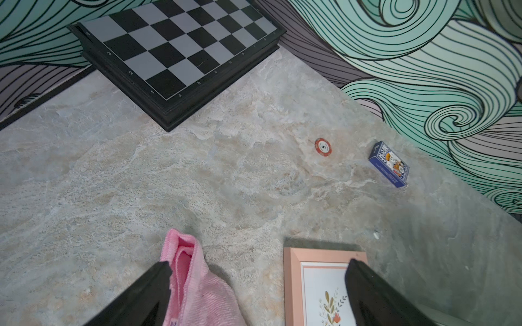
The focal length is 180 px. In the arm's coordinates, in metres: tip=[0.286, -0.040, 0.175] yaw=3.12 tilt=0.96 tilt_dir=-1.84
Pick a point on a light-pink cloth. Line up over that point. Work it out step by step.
Light-pink cloth: at (202, 302)
Where the gripper would land: (216, 262)
Offset right in the picture ≈ -0.014 m
Offset up in the picture ≈ -0.039 m
Picture right, in the arm's axes = (cos(yaw), sin(yaw)) = (cos(3.12), sin(3.12)) = (-1.000, 0.022)
Picture up, in the arm's axes = (-sin(yaw), cos(yaw)) = (-0.022, -1.000)
Move = offset right * picture right + offset up * picture up = -0.014 * (-1.000, 0.022) + (-0.039) * (-0.022, -1.000) = (0.015, 0.039) m
Target = tip + move = (0.286, -0.040) + (0.015, 0.039) = (0.301, -0.001) m
Distance to move = sqrt(0.015^2 + 0.039^2) = 0.042 m
Already lined up (within 0.02 m)? 0.042 >= 0.02, so no
